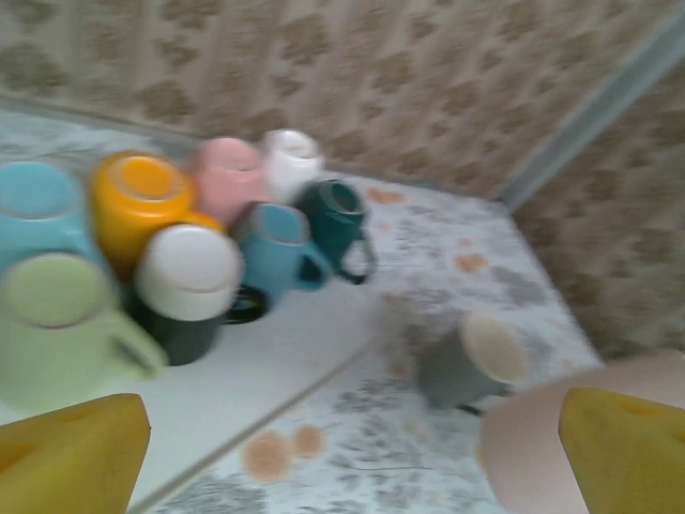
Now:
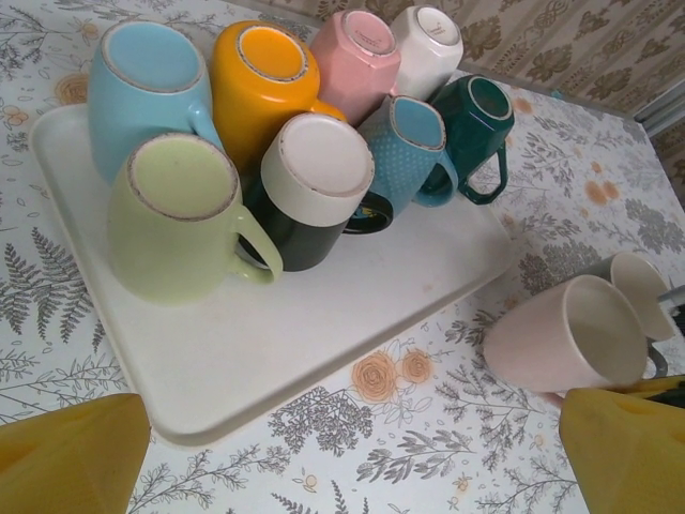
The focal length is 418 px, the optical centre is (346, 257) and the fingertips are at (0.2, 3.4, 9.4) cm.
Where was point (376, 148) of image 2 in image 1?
[248, 247]
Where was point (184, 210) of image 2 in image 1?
[55, 319]
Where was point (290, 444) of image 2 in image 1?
out of view
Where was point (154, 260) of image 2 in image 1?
[24, 371]
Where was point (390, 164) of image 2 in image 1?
[262, 259]
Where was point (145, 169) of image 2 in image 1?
[18, 287]
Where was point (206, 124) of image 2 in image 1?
[83, 242]
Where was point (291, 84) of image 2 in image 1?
[164, 201]
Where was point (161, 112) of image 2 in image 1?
[36, 236]
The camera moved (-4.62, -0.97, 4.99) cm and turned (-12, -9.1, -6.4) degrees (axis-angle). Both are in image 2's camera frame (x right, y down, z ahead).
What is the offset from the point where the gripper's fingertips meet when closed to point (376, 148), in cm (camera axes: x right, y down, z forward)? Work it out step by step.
Same point in image 1: (248, 247)
Lens distortion: small
Corrected for the turn = (248, 247) rotated by (12, 9.1, 6.4) degrees = (321, 152)
Disparity in x = 321 - 376 = -55 px
Pixels from centre = 321 - 346 = -25 px
Depth = (focal length · move right - pixels from centre · move ahead) / disparity = (418 · (-4.62) - (-25) · 4.99) / (-55) = (-1931.16 - (-124.75)) / (-55) = -1806.41 / (-55) = 32.8 cm
Right of the camera = (x - centre x) · depth / focal length = (376 - 346) · 32.8 / 418 = 2.4 cm
Down from the camera = (y - centre y) · depth / focal length = (148 - 257) · 32.8 / 418 = -8.6 cm
From the fingertips = (right, down, depth) - fingertips = (2.4, -8.6, 32.8) - (0.2, 3.4, 9.4) = (2.2, -12.0, 23.4) cm
Would closing now pinch that exact spot? no
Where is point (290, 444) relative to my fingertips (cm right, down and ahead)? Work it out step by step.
Same point in image 1: out of view, so can't triangulate
Depth ≈ 29.2 cm
Right of the camera = (x - centre x) · depth / focal length = (290 - 346) · 29.2 / 418 = -3.9 cm
Down from the camera = (y - centre y) · depth / focal length = (444 - 257) · 29.2 / 418 = 13.1 cm
From the fingertips = (right, down, depth) - fingertips = (-3.9, 13.1, 29.2) - (0.2, 3.4, 9.4) = (-4.1, 9.7, 19.8) cm
Would closing now pinch that exact spot? no
